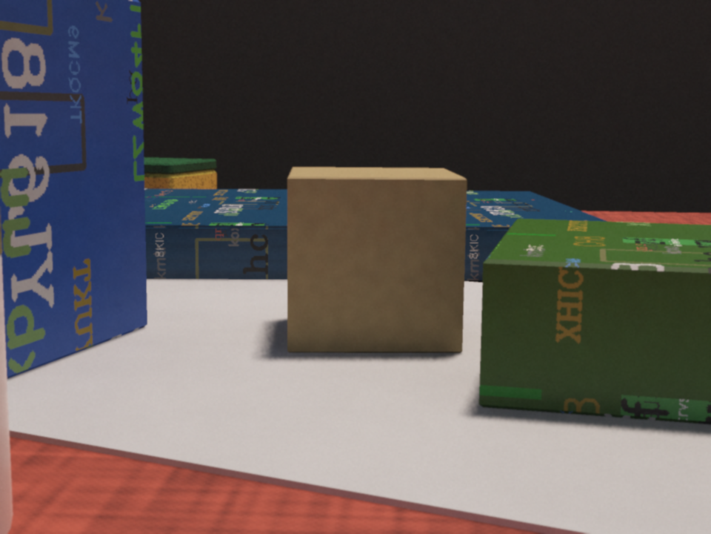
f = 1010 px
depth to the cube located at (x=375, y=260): 9.8 inches
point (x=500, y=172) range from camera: 33.7 inches
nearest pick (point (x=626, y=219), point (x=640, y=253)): point (x=640, y=253)
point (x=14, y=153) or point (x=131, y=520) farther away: point (x=14, y=153)
